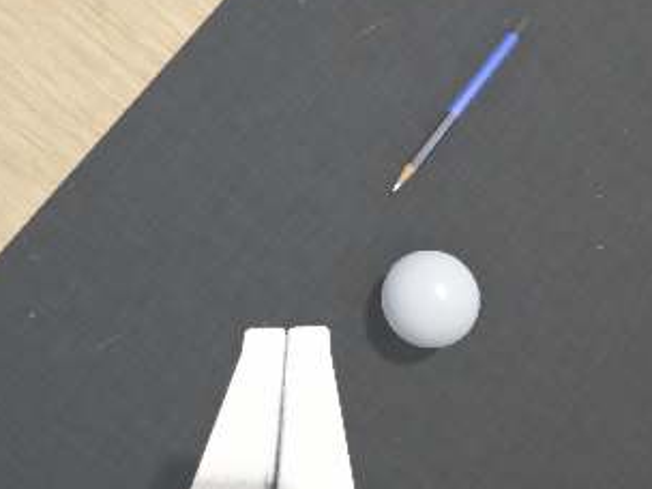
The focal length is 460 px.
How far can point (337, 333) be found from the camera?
0.983ft

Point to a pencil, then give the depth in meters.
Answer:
(464, 99), 0.294 meters

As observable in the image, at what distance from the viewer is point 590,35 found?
1.013 ft

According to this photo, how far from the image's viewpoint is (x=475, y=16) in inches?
11.92

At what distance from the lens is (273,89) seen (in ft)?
0.96

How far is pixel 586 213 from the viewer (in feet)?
1.02

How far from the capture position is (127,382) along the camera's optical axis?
0.29m

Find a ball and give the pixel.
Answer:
(430, 299)

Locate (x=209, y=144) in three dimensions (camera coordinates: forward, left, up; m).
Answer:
(0.291, 0.075, 0.066)

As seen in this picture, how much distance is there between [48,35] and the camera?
1054 mm

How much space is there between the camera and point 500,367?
1.010 feet

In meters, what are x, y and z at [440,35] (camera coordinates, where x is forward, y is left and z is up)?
(0.301, -0.079, 0.144)
